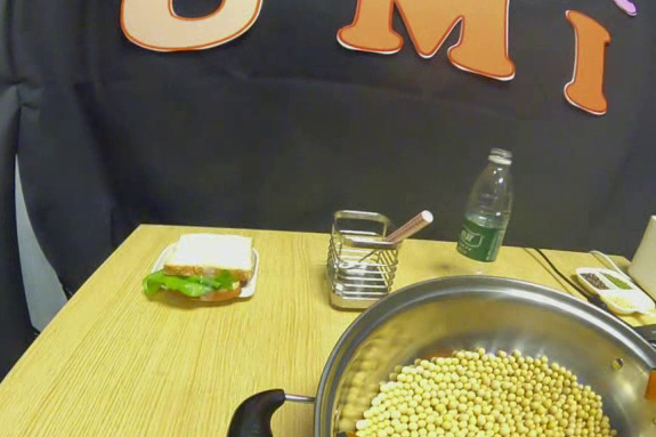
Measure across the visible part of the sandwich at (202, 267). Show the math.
Actual size ≈ 11.2 cm
Opposite edges: (161, 267), (253, 267)
Apparent size = 253 − 161 = 92 px
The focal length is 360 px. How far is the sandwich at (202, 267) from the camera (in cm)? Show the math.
Distance = focal length × actual size ÷ apparent size = 360 × 11.2 ÷ 92 = 43.8 cm
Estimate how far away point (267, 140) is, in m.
0.65
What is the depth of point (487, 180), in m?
0.43
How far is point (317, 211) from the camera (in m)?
0.72
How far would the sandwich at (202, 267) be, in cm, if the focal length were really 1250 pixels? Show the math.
Distance = focal length × actual size ÷ apparent size = 1250 × 11.2 ÷ 92 = 152.2 cm
